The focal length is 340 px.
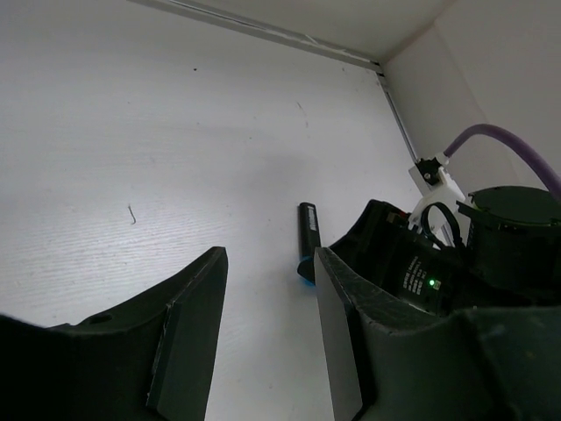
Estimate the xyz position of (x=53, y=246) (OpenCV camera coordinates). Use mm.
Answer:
(-183, 25, 271)

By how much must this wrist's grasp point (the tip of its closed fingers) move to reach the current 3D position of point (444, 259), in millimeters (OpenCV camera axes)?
(139, 20, 131)

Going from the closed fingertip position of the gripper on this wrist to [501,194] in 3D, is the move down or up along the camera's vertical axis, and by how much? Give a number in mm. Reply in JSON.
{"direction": "up", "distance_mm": 31}

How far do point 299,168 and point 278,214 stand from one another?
8.5 cm

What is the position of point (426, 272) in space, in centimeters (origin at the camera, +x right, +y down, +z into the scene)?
(12.0, 4.7, 28.5)

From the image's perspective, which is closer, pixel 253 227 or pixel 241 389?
pixel 241 389

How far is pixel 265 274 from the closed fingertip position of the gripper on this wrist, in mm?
233

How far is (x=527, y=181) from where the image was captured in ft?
1.922

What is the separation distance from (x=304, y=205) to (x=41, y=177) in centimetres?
27.5

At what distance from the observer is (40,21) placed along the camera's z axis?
1.087ft

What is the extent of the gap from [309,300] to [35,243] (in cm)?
27.3

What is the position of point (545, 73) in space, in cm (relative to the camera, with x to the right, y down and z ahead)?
(42.4, -22.9, 54.8)

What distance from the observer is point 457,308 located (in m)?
0.265

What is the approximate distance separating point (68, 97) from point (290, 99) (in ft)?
0.964

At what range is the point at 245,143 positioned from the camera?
429mm

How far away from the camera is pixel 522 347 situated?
32 millimetres

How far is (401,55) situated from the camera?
74.2 cm

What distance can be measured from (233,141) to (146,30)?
16.5 cm

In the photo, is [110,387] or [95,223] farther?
[95,223]

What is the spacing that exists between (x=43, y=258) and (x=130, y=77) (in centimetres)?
21.0

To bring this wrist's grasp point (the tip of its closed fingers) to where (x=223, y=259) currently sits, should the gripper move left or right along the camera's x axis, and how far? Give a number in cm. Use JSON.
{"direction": "left", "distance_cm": 1.9}

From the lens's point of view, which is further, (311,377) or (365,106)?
(365,106)

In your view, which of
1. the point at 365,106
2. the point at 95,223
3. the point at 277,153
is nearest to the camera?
the point at 95,223

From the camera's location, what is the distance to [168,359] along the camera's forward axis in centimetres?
7.6

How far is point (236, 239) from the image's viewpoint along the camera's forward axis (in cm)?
37.2

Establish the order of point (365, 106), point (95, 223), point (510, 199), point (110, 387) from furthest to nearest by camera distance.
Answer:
point (365, 106)
point (95, 223)
point (510, 199)
point (110, 387)

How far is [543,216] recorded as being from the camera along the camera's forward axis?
0.691 feet
